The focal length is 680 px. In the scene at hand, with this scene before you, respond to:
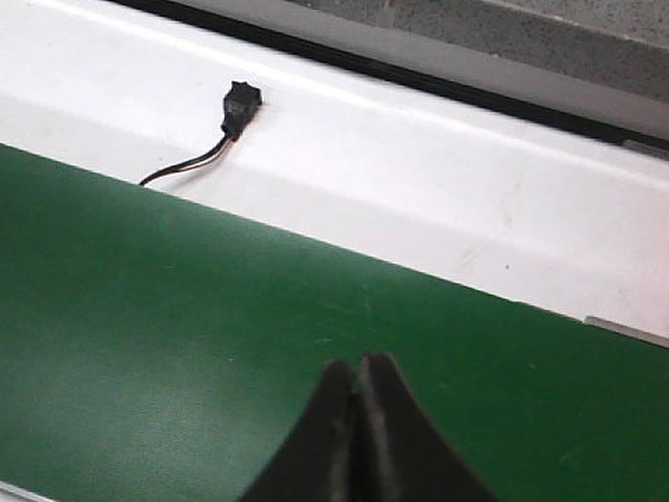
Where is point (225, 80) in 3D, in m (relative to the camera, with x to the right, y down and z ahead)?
(-0.075, -0.118, 0.474)

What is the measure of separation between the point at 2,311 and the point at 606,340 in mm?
274

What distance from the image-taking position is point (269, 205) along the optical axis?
16.67 inches

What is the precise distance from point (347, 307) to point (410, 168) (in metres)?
0.150

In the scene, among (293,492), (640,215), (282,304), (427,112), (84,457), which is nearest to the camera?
(293,492)

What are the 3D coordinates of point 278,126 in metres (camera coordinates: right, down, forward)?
(-0.037, -0.082, 0.454)

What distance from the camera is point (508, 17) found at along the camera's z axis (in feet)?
1.276

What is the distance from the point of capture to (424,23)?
41.5 cm

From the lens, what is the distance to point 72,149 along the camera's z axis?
44.2 centimetres

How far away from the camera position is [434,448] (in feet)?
0.275

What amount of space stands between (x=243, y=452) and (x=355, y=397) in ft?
0.679

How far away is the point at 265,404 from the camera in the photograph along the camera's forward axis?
0.300 metres

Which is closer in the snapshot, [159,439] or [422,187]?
[159,439]

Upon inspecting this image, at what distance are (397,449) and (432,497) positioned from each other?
11mm

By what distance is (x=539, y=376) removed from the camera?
0.304m

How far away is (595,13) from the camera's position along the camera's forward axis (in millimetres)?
381

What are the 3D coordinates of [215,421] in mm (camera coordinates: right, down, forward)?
(-50, 72, 297)

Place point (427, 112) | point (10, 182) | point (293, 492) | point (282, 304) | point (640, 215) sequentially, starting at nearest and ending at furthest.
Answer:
1. point (293, 492)
2. point (282, 304)
3. point (10, 182)
4. point (640, 215)
5. point (427, 112)

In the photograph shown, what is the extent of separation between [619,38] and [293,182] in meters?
0.207

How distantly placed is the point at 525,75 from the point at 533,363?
0.213 meters

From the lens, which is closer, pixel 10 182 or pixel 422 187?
pixel 10 182

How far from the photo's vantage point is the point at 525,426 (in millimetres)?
294

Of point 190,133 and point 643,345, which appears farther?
point 190,133
